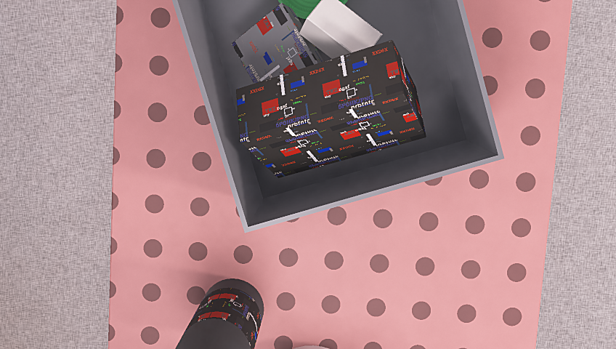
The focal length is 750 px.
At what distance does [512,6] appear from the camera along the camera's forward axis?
0.861 meters

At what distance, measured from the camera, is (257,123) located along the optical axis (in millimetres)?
742

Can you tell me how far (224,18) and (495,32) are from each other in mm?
314

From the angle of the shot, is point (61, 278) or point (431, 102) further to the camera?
point (61, 278)

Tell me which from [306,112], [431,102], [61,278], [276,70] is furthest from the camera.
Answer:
[61,278]

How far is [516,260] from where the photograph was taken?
0.901 m

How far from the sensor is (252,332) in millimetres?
799

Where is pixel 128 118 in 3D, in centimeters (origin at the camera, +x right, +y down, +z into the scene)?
(-21.3, -6.7, 89.2)

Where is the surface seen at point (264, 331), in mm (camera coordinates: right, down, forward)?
(-53, 192, 922)

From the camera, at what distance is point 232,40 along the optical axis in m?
0.873

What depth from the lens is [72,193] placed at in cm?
180.0

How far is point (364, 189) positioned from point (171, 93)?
28.1 cm

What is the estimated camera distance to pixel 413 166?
0.801m

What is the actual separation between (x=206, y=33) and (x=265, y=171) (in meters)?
0.176

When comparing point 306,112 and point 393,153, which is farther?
point 393,153

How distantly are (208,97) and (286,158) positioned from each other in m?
0.112

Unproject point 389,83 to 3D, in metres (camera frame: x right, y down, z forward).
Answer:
(0.077, -0.086, 0.705)

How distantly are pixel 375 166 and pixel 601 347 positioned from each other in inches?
47.23

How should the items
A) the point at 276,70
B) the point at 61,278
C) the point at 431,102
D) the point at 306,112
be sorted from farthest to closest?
1. the point at 61,278
2. the point at 431,102
3. the point at 276,70
4. the point at 306,112

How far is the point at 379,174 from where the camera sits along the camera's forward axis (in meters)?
0.811

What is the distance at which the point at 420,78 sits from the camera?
34.34 inches

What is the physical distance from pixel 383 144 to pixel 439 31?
166mm

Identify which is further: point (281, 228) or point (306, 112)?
point (281, 228)
